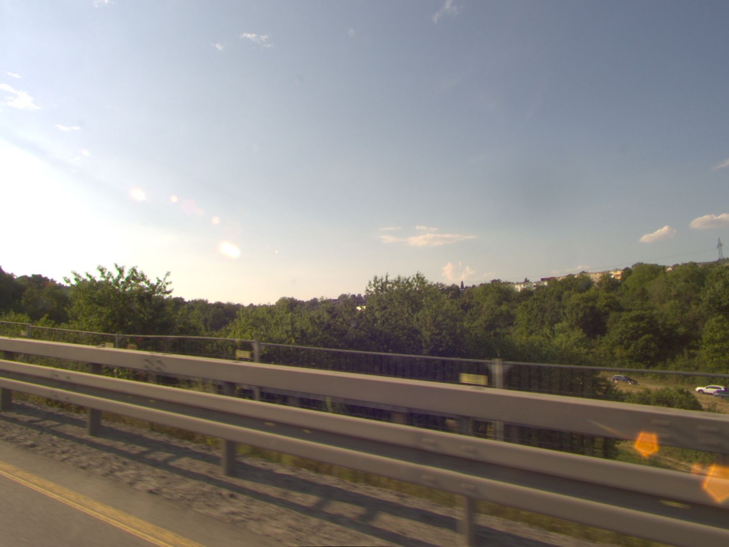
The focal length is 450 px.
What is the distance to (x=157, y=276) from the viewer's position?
71.3ft

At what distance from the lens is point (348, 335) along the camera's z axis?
76.0ft

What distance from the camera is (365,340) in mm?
23689

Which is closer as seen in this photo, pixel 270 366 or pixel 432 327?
pixel 270 366

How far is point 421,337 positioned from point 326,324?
5.91 metres

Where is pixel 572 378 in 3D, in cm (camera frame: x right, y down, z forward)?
(1459, 707, 3215)

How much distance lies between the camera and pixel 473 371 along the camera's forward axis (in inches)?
1098

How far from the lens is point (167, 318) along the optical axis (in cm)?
2254

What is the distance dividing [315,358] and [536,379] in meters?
17.7

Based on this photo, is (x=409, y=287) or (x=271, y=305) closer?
(x=271, y=305)

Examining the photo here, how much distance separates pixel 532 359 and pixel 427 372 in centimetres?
948

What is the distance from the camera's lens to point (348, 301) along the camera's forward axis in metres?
26.0

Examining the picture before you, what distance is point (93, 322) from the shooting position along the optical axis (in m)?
18.0

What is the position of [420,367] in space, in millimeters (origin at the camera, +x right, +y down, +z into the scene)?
(3030, 4889, 24351)

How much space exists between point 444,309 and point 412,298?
2.95 m

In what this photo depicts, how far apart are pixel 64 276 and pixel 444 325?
22.8m

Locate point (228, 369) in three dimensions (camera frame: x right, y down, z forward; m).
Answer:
(-6.58, 4.46, 21.12)

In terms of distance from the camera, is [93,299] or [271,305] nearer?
[93,299]

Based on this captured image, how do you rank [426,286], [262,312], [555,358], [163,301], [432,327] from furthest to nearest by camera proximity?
[426,286] > [555,358] > [262,312] > [432,327] > [163,301]

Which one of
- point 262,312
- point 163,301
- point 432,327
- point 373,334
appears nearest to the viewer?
point 163,301

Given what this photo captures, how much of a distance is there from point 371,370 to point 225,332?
822 cm

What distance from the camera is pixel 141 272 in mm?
21507

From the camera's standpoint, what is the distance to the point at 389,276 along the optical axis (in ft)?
113
